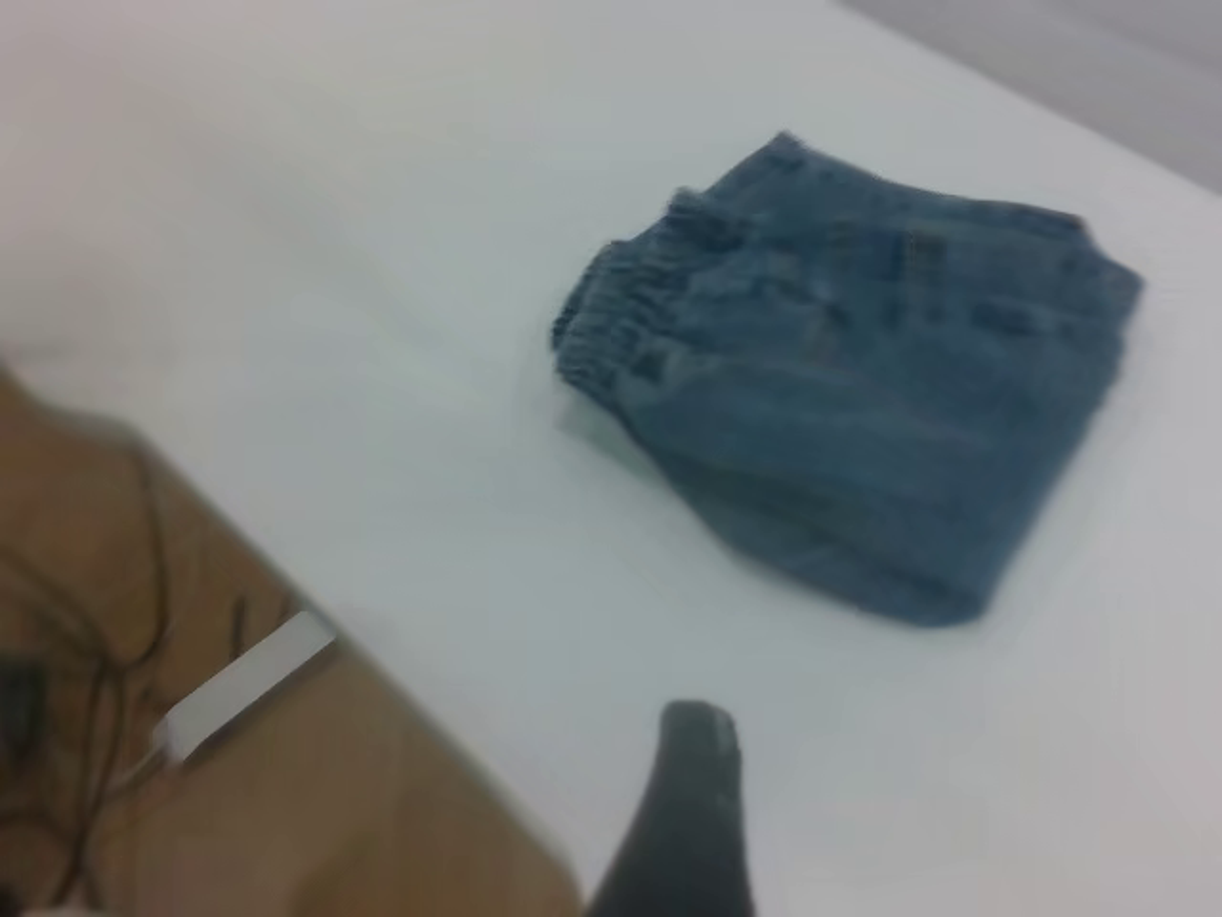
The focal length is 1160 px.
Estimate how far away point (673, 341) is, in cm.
57.7
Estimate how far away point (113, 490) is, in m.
0.590
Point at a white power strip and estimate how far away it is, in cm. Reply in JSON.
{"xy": [239, 688], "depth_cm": 52.6}
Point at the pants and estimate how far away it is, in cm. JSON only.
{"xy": [860, 402], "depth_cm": 59.4}
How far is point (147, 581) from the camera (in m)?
0.558
